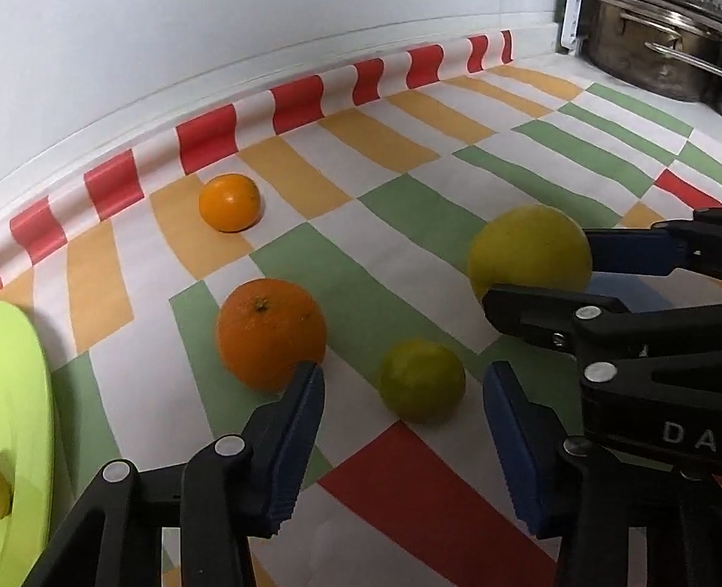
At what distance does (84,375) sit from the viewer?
157mm

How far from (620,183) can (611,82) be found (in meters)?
0.28

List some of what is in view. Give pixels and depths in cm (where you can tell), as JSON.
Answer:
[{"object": "big orange", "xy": [271, 334], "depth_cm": 13.1}, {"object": "small orange", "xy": [230, 202], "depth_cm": 19.9}, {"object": "small green lime", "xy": [423, 380], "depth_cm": 12.5}, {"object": "green plate", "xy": [2, 380]}]

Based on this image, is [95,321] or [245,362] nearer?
[245,362]

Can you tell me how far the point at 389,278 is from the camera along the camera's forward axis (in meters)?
0.18

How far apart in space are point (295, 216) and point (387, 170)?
6.8 centimetres

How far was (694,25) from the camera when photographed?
26.8cm

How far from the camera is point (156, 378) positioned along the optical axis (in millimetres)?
155

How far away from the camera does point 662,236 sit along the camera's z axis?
0.12m

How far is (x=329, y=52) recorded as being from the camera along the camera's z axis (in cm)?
28.9

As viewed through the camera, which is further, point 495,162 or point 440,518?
point 495,162

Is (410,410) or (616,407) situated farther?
(410,410)

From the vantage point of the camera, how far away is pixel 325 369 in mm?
155

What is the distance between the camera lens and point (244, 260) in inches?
7.82

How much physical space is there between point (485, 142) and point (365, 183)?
0.10 meters

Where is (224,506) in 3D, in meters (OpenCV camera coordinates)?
(-0.025, 0.038, 0.062)

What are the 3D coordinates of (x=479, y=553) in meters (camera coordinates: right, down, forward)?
(0.034, 0.083, 0.103)

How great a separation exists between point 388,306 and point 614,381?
112mm
